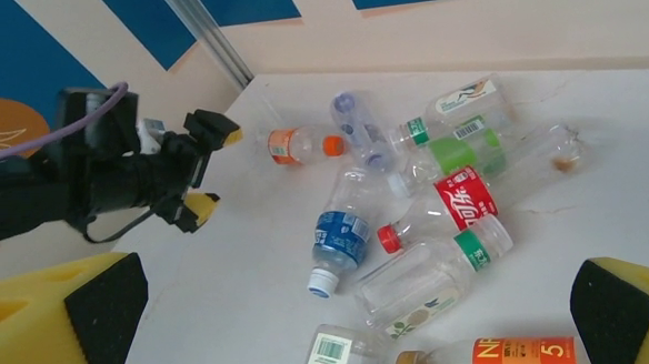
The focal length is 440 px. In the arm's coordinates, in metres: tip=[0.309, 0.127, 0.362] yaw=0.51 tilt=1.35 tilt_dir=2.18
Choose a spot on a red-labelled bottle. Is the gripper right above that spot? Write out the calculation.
Red-labelled bottle: pixel (460, 199)
Where the gripper would land: below the picture
Offset right in the picture ≈ -0.013 m
Offset up in the picture ≈ 0.243 m
Picture right, in the arm's axes = (cos(yaw), sin(yaw)) = (cos(0.51), sin(0.51)) = (0.873, 0.488)
Picture up, in the arm's axes = (-sin(yaw), cos(yaw)) = (-0.488, 0.873)
Move = offset right × picture right + offset up × picture up = -0.013 × (0.873, 0.488) + 0.243 × (-0.488, 0.873) = (-0.130, 0.206) m
Goal = tip + move = (0.309, 0.127) + (-0.130, 0.206) = (0.179, 0.333) m
Length of the move = √((-0.130)² + 0.206²) = 0.244 m
Lined up (within 0.02 m)? 0.244 ≥ 0.02, so no
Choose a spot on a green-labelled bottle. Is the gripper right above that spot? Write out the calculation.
Green-labelled bottle: pixel (455, 154)
Where the gripper would land: below the picture
Offset right in the picture ≈ -0.008 m
Offset up in the picture ≈ 0.307 m
Picture right, in the arm's axes = (cos(yaw), sin(yaw)) = (cos(0.51), sin(0.51)) = (0.873, 0.488)
Picture up, in the arm's axes = (-sin(yaw), cos(yaw)) = (-0.488, 0.873)
Move = offset right × picture right + offset up × picture up = -0.008 × (0.873, 0.488) + 0.307 × (-0.488, 0.873) = (-0.157, 0.264) m
Goal = tip + move = (0.309, 0.127) + (-0.157, 0.264) = (0.152, 0.391) m
Length of the move = √((-0.157)² + 0.264²) = 0.307 m
Lined up (within 0.02 m)? 0.307 ≥ 0.02, so no
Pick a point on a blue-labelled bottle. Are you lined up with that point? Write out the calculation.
Blue-labelled bottle: pixel (338, 236)
Where the gripper would land: below the picture
Offset right in the picture ≈ -0.153 m
Offset up in the picture ≈ 0.236 m
Picture right, in the arm's axes = (cos(yaw), sin(yaw)) = (cos(0.51), sin(0.51)) = (0.873, 0.488)
Picture up, in the arm's axes = (-sin(yaw), cos(yaw)) = (-0.488, 0.873)
Move = offset right × picture right + offset up × picture up = -0.153 × (0.873, 0.488) + 0.236 × (-0.488, 0.873) = (-0.249, 0.131) m
Goal = tip + move = (0.309, 0.127) + (-0.249, 0.131) = (0.060, 0.258) m
Length of the move = √((-0.249)² + 0.131²) = 0.281 m
Lined up (within 0.02 m)? 0.281 ≥ 0.02, so no
